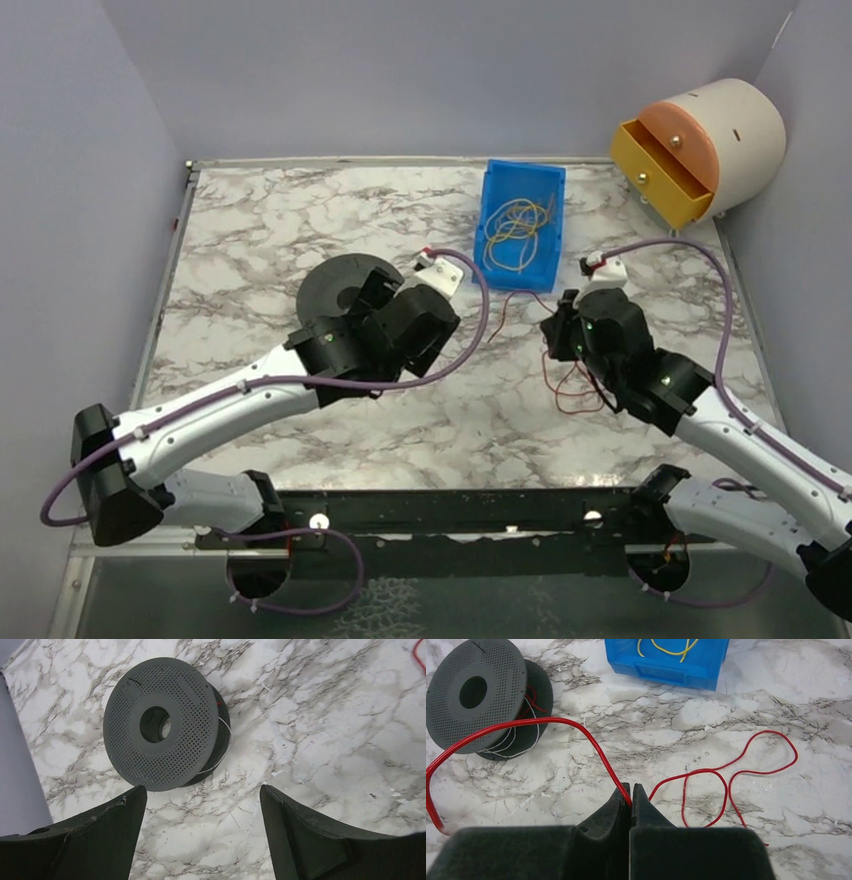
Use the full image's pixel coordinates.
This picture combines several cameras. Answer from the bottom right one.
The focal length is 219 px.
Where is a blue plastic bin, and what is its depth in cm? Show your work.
Pixel: (667, 670)
Opposite edges: (610, 664), (721, 664)
Size in the image = 721 − 610 = 111 px
True size ≈ 14.9 cm
Depth = focal length × true size / size in the image = 219 × 14.9 / 111 = 29.4 cm
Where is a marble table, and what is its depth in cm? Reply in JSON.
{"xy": [652, 719], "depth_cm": 33.3}
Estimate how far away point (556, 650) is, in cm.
40.0
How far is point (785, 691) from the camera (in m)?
0.29
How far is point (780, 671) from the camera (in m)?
0.30
